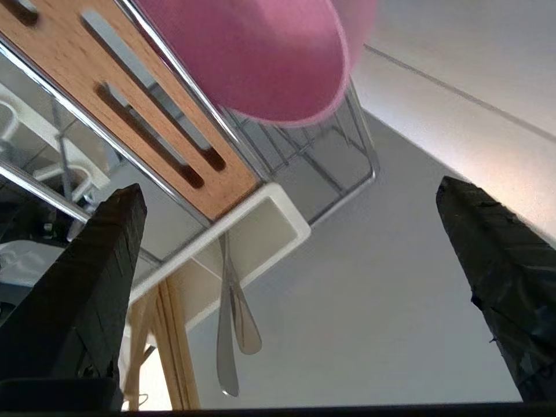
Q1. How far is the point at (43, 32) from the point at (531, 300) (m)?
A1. 0.199

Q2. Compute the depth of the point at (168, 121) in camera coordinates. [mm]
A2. 205

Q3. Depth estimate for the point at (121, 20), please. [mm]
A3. 173

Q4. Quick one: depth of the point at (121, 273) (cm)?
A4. 9.8

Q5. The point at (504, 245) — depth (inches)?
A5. 3.6

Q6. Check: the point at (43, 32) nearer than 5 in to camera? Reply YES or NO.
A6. NO

